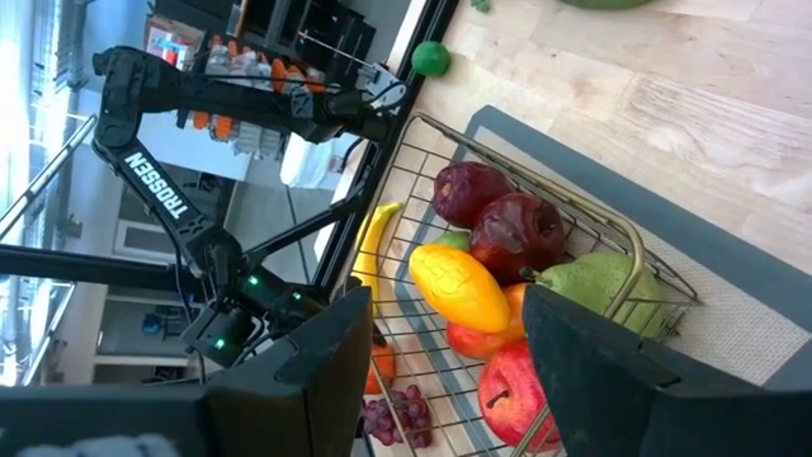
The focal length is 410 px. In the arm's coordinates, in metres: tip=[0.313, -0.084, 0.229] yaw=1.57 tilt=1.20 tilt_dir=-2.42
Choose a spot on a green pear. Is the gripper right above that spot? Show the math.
Green pear: at (588, 279)
Going straight down, the gripper lands at: (807, 355)
Gap right in the image ≈ -0.069 m
Gap up in the image ≈ 0.049 m
Image right, in the arm's axes = (cos(yaw), sin(yaw)) = (cos(1.57), sin(1.57)) = (0.001, 1.000)
Image up, in the arm's axes = (-sin(yaw), cos(yaw)) = (-1.000, 0.001)
Move = gap right × image right + gap up × image up = -0.069 × (0.001, 1.000) + 0.049 × (-1.000, 0.001) = (-0.049, -0.069) m
New position = tip + move = (0.313, -0.084) + (-0.049, -0.069) = (0.264, -0.153) m
Distance to move = √((-0.049)² + (-0.069)²) = 0.085 m
Lined up (within 0.02 m)? 0.085 ≥ 0.02, so no
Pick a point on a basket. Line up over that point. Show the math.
Basket: at (444, 373)
Going straight down, the gripper lands at: (807, 355)
Gap right in the image ≈ -0.328 m
Gap up in the image ≈ 0.013 m, ignoring height (the point only appears below the landing spot because of the viewpoint)
Image right, in the arm's axes = (cos(yaw), sin(yaw)) = (cos(1.57), sin(1.57)) = (0.001, 1.000)
Image up, in the arm's axes = (-sin(yaw), cos(yaw)) = (-1.000, 0.001)
Move = gap right × image right + gap up × image up = -0.328 × (0.001, 1.000) + 0.013 × (-1.000, 0.001) = (-0.013, -0.328) m
New position = tip + move = (0.313, -0.084) + (-0.013, -0.328) = (0.300, -0.412) m
Distance to move = √((-0.013)² + (-0.328)²) = 0.328 m
Already lined up (within 0.02 m)? 0.328 ≥ 0.02, so no
